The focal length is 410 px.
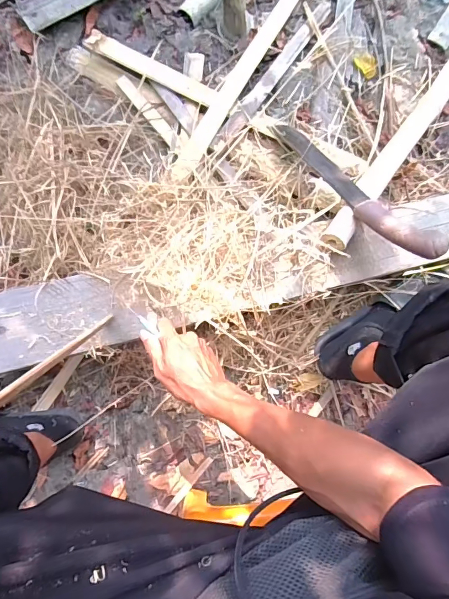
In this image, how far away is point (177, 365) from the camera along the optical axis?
0.498m

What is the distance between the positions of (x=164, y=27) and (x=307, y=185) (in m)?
0.466

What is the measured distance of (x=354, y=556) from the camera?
305 mm

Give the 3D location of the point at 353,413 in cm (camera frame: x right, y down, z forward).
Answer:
(23.2, 20.5, 72.6)

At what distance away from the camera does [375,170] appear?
678 millimetres

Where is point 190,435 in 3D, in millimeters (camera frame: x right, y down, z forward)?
(-61, 243, 716)

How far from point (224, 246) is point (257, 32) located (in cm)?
55.3

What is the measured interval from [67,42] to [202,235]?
56.4 cm

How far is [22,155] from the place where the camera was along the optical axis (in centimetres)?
71.7

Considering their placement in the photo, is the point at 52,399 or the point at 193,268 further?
the point at 52,399

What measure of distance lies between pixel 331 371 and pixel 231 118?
49.0 centimetres

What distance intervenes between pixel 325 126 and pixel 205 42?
31.8 cm

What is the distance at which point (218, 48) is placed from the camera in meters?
0.882

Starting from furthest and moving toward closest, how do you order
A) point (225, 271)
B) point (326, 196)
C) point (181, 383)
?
1. point (326, 196)
2. point (225, 271)
3. point (181, 383)

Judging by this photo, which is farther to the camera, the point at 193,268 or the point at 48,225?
the point at 48,225

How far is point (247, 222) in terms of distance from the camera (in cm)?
63.1

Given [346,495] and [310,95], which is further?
[310,95]

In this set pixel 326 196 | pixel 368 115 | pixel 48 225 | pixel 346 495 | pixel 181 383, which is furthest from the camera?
pixel 368 115

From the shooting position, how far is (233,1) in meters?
0.817

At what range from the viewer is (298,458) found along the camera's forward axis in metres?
0.364

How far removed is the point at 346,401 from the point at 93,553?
52.8cm

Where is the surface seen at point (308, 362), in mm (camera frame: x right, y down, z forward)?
(147, 111, 714)

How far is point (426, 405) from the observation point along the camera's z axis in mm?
369
